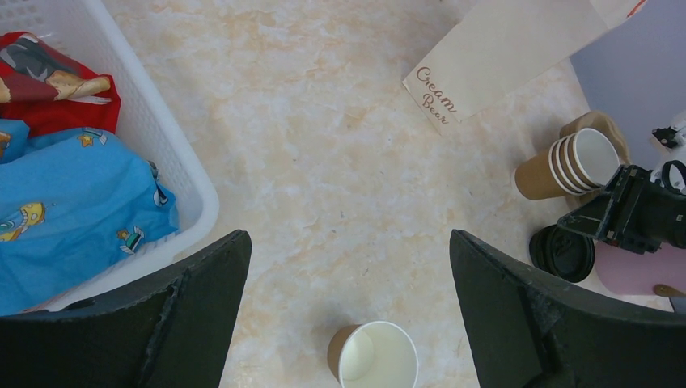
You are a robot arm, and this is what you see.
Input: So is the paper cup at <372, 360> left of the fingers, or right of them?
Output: It's right for the paper cup at <372, 360>.
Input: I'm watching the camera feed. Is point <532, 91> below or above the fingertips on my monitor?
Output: Point <532, 91> appears above the fingertips in the camera image.
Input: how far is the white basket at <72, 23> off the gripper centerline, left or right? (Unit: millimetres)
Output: Approximately 295 mm to the left.
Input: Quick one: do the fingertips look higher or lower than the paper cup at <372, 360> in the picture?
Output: The fingertips are higher in the picture.
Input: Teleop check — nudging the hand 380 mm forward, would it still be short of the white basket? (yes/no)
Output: no
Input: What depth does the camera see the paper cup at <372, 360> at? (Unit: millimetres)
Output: Roughly 442 mm.
